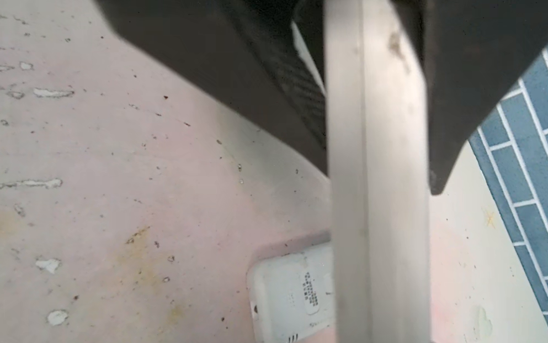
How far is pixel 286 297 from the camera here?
260 millimetres

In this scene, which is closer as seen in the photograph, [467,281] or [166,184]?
[166,184]

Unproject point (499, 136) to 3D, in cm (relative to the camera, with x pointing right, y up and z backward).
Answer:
(32.8, 4.6, -48.2)

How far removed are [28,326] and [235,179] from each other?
0.12 metres

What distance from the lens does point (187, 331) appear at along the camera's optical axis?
24.3 centimetres

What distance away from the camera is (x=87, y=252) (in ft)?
0.74

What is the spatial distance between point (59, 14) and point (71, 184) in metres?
0.09

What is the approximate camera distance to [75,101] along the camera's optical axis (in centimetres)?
24.0

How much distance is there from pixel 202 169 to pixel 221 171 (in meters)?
0.01

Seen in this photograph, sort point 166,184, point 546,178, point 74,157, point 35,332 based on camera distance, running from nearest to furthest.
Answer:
point 35,332
point 74,157
point 166,184
point 546,178

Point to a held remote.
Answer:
(378, 207)

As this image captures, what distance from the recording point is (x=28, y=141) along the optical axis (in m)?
0.23

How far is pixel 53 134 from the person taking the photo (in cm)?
23.2

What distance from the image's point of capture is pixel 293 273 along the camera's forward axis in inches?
10.55

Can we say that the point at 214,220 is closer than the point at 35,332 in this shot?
No

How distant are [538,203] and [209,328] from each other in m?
0.48

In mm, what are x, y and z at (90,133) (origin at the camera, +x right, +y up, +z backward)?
(-94, 20, -240)

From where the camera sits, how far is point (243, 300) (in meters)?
0.26
